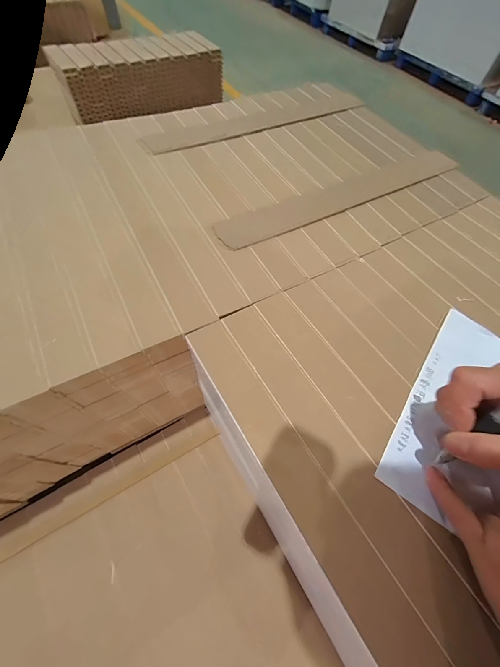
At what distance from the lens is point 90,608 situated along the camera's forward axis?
13.39 inches

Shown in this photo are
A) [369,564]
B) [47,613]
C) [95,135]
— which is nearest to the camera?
[369,564]

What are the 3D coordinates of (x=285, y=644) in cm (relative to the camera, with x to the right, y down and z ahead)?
(4.3, 38.1, 34.8)

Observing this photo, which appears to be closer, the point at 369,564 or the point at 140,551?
the point at 369,564

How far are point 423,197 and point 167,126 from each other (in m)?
0.43

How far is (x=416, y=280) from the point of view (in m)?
0.34

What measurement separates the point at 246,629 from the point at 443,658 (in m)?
0.27

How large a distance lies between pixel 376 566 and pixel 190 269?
12.21 inches

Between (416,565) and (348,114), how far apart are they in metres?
0.68

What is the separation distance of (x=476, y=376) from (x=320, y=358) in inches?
4.78

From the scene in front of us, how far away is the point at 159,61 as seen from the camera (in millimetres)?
823

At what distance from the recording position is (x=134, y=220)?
1.156 feet

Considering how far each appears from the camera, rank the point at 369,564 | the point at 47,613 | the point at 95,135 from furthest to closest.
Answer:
1. the point at 95,135
2. the point at 47,613
3. the point at 369,564

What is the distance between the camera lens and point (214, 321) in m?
0.29

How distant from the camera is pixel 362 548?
7.97 inches

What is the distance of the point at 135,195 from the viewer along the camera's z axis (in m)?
0.38

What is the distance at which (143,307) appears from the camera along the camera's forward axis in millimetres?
292

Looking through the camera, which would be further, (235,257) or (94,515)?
(94,515)

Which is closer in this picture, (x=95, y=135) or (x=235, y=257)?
(x=235, y=257)

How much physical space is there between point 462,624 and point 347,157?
1.849ft

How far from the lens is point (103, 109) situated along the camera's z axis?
0.83m

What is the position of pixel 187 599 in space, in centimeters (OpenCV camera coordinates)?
(-7.9, 33.7, 36.0)

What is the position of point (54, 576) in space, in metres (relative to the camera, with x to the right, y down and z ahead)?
(-0.243, 0.302, 0.353)
